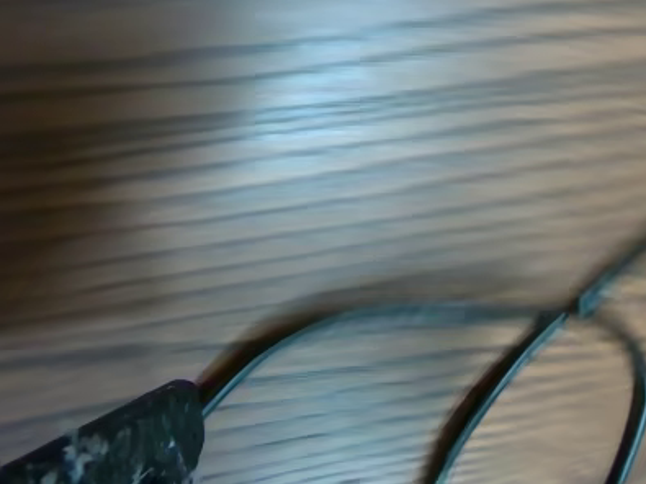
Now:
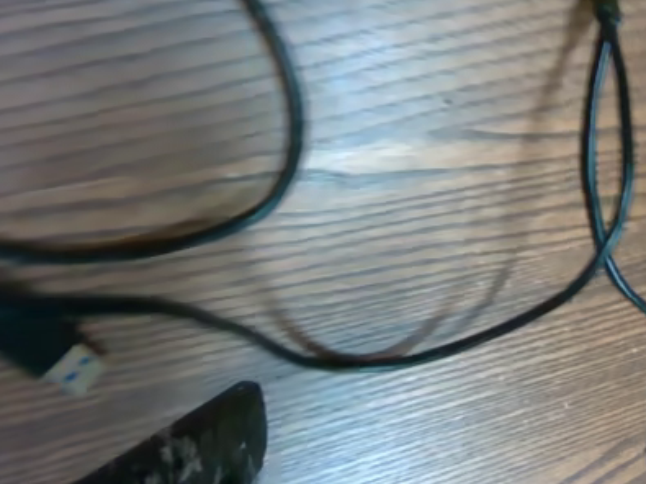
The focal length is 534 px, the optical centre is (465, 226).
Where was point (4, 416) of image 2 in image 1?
out of view
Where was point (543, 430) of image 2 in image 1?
out of view
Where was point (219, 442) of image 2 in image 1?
on the gripper
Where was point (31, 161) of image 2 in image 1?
[457, 266]
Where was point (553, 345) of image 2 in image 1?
out of view
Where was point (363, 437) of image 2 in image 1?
out of view
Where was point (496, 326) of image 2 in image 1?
out of view
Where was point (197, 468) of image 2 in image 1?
on the gripper
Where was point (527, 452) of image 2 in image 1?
out of view
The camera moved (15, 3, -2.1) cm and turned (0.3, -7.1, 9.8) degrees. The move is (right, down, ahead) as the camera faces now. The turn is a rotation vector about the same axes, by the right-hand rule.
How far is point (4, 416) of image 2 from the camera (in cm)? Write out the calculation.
Same point in image 1: out of view, so can't triangulate
Estimated depth ≈ 17.0 cm
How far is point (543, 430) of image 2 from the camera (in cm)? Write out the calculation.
Same point in image 1: out of view, so can't triangulate
Estimated depth ≈ 24.7 cm
